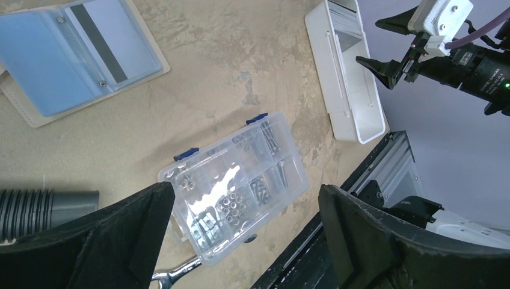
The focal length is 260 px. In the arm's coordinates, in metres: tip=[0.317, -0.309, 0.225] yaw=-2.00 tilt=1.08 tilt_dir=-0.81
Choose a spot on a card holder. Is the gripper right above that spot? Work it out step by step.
Card holder: pixel (72, 60)
Going straight down, the gripper lands at: (155, 181)
Offset right in the image: about -0.094 m
Offset up in the image: about 0.126 m
Image right, in the arm's axes = (cos(yaw), sin(yaw)) = (cos(-2.00), sin(-2.00)) = (-0.416, -0.909)
Image up, in the arm's axes = (-sin(yaw), cos(yaw)) = (0.909, -0.416)
Move = offset right * image right + offset up * image up = -0.094 * (-0.416, -0.909) + 0.126 * (0.909, -0.416) = (0.154, 0.033) m
Target = tip + move = (0.317, -0.309) + (0.154, 0.033) = (0.471, -0.276) m
Length of the move = sqrt(0.154^2 + 0.033^2) = 0.157 m
Lined up (within 0.02 m)? 0.157 >= 0.02, so no
